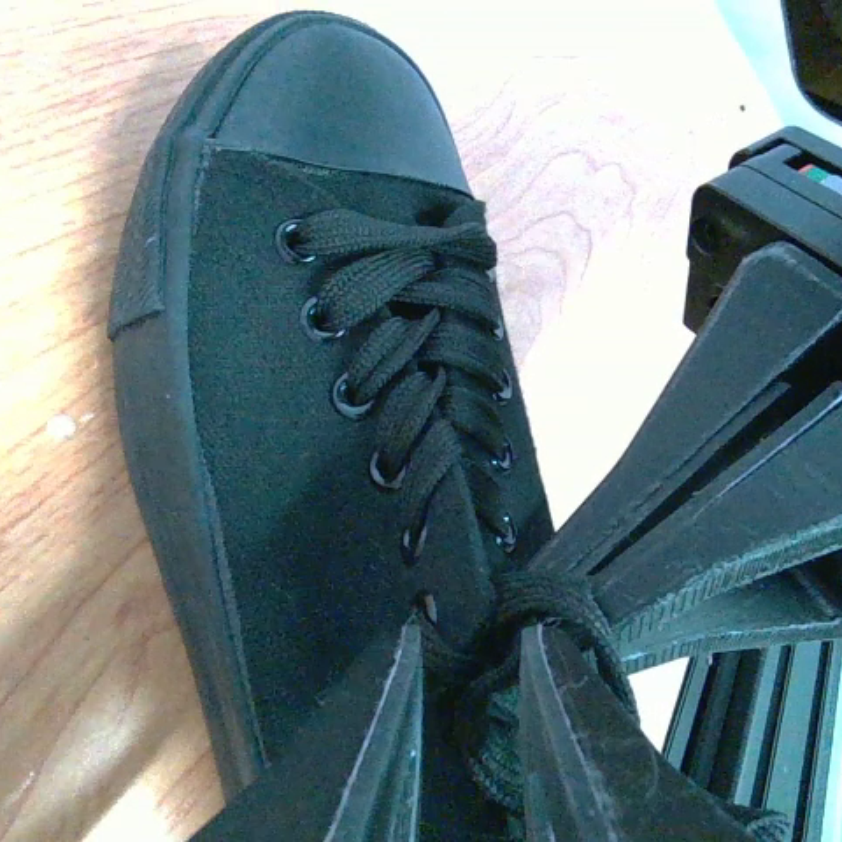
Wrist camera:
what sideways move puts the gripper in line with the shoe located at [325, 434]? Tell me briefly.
For the shoe located at [325, 434]: 2.8 centimetres left.

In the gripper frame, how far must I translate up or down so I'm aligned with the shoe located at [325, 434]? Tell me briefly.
Moving 1.5 centimetres up aligns it.

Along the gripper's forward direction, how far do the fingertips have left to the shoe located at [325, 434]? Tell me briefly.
4.4 centimetres along the approach axis.

